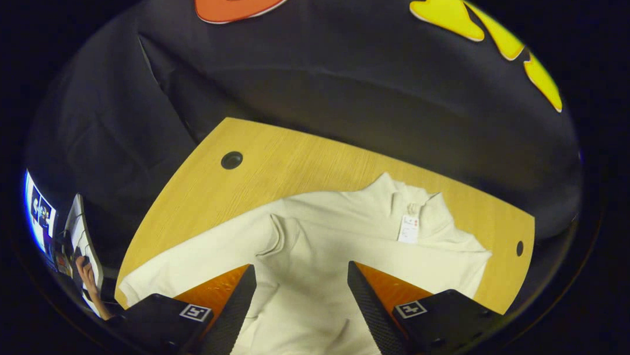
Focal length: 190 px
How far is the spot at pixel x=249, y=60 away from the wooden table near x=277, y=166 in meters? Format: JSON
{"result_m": 0.277}

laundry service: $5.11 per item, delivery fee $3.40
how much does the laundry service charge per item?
it charges $5.11 per item.

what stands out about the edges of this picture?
dark corners and fisheye distortion

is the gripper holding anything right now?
no, the jaws are open

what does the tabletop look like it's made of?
it looks like light wood or a wood-look laminate.

